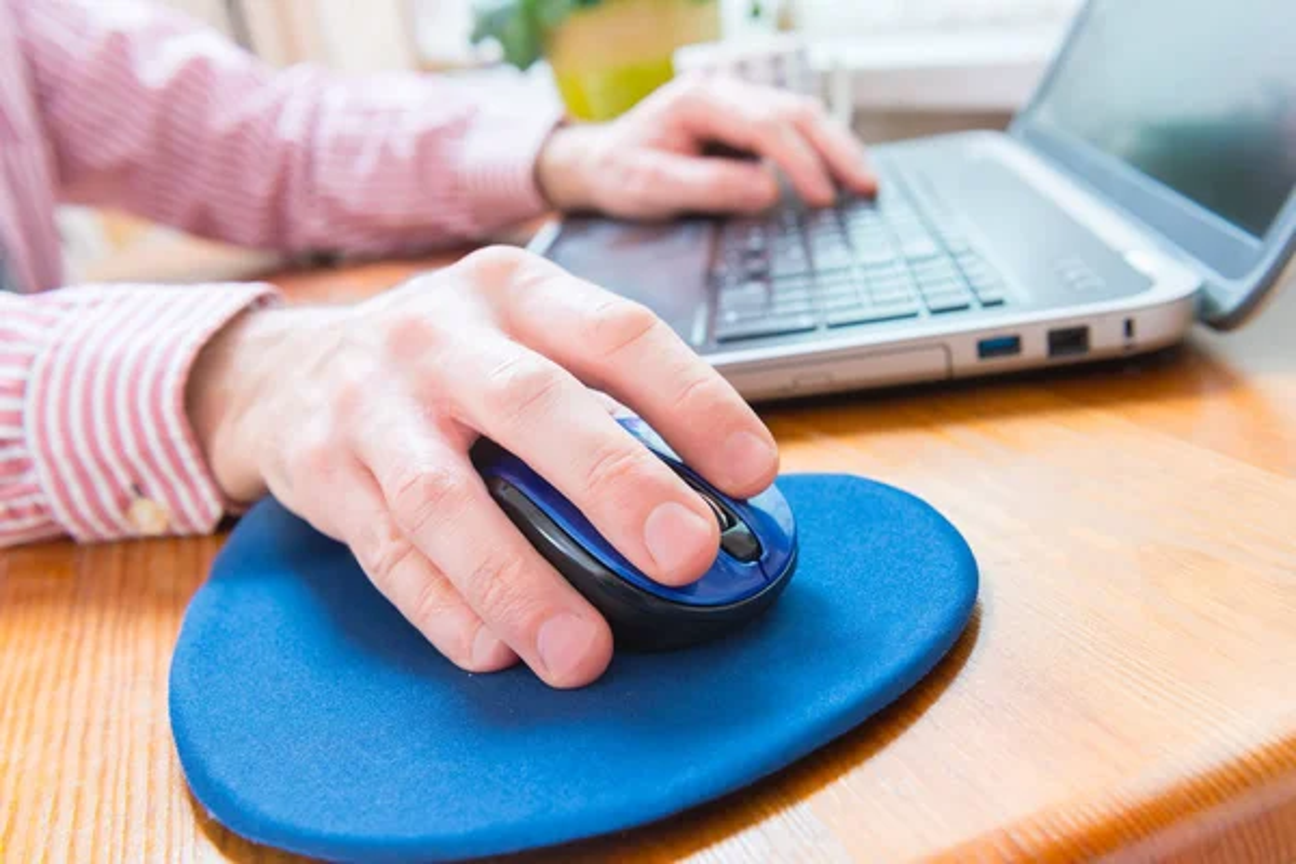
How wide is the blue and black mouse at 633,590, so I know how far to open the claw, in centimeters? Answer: ~5.3 centimeters.
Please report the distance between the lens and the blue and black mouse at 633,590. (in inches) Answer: ~15.7 inches.
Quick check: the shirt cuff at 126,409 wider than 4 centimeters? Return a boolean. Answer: True
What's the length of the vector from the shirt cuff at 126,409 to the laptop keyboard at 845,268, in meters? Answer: ~0.280 meters.
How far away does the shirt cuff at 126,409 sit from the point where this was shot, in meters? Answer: ~0.543 meters.
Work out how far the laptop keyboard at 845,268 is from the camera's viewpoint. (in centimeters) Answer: ~59.9 centimeters.
